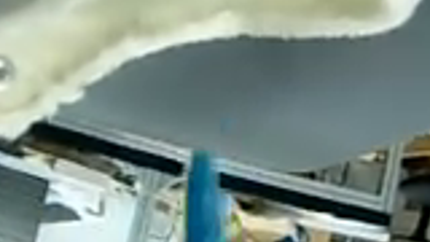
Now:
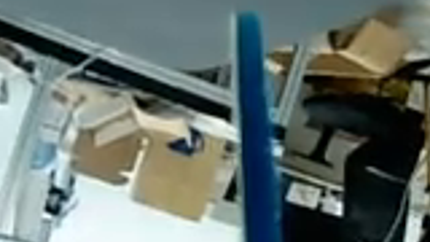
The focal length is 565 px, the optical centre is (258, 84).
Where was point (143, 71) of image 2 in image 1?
[252, 176]
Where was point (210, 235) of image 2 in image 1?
out of view
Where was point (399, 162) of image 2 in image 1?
out of view
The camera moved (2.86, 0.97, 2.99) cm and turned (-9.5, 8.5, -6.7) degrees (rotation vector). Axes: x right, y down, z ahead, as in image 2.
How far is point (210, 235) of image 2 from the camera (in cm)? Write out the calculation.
Same point in image 1: out of view, so can't triangulate
Estimated depth ≈ 324.5 cm
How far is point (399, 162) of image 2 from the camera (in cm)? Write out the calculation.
Same point in image 1: out of view, so can't triangulate
Estimated depth ≈ 248.7 cm
